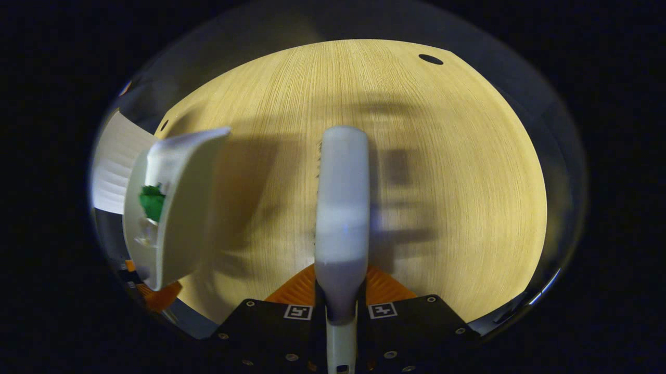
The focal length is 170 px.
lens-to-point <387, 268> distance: 13.6 cm
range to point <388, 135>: 16.0 cm
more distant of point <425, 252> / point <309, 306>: Point <425, 252>
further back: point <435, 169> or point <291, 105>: Point <291, 105>
